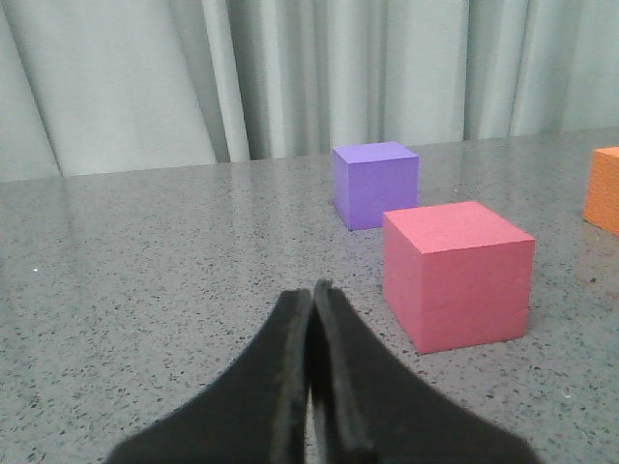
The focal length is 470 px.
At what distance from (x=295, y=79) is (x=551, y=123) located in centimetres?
38.4

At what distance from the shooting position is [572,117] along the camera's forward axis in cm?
70.7

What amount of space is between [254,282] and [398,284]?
4.23 inches

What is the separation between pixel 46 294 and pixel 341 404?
1.052 feet

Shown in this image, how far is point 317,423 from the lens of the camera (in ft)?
0.320

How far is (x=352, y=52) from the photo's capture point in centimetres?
61.5

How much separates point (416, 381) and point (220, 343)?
0.206m

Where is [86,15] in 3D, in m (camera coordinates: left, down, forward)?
(0.258, -0.224, 0.552)

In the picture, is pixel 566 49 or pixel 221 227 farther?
pixel 566 49

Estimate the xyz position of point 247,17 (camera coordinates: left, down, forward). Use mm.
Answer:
(79, -241, 596)

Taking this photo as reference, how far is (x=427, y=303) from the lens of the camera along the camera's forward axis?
0.778ft

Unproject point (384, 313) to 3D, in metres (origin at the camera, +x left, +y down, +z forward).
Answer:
(-0.044, 0.062, 0.283)

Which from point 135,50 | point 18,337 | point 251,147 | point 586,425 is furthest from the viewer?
point 251,147

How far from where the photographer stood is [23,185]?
1.921 feet

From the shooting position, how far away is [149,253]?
1.252ft

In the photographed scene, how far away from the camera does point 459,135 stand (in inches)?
26.52

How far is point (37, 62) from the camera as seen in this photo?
565mm

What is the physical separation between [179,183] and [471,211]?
0.377 m

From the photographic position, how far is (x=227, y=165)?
0.621 metres

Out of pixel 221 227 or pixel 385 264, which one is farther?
pixel 221 227

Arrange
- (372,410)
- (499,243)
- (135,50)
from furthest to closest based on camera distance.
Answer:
1. (135,50)
2. (499,243)
3. (372,410)

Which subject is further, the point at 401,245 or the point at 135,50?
the point at 135,50

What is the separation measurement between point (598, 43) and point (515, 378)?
626 millimetres
